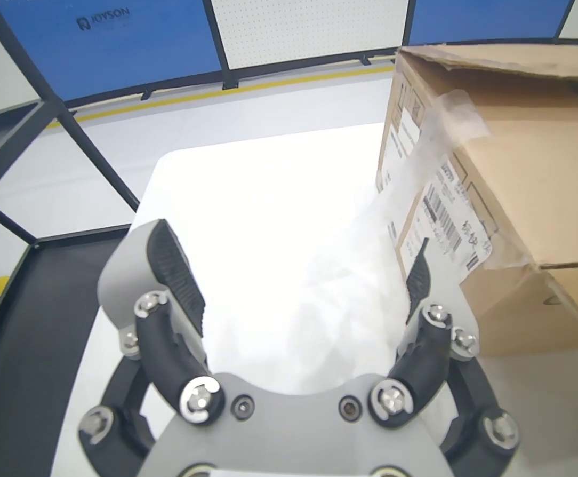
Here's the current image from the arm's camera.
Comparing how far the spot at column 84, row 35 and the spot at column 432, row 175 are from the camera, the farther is the spot at column 84, row 35.
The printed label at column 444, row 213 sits 0.16 metres from the camera.
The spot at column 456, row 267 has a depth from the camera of 0.15 metres.
